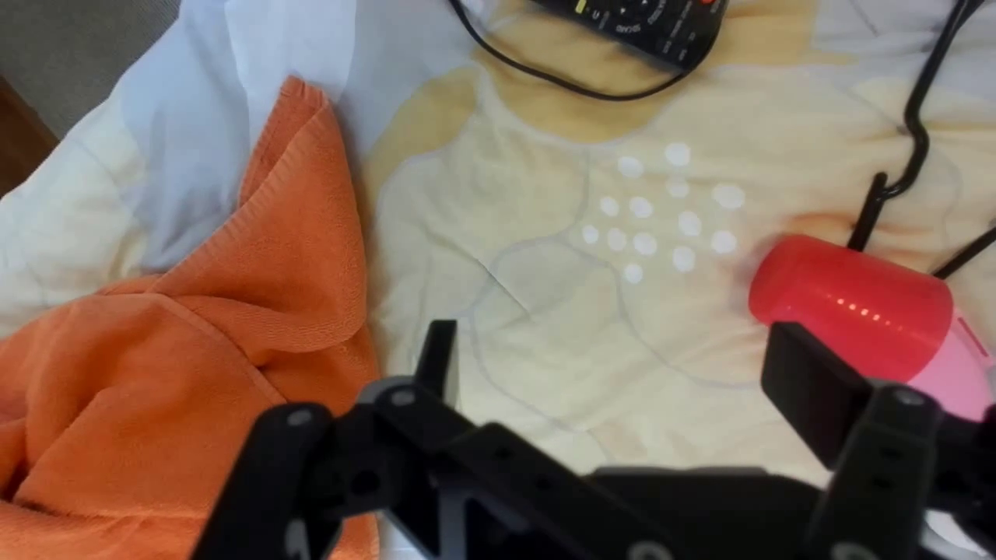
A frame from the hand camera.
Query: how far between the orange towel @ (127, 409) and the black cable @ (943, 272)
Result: 20.1 inches
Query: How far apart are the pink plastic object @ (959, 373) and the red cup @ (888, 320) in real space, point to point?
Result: 3.2 inches
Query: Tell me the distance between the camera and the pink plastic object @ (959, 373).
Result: 13.7 inches
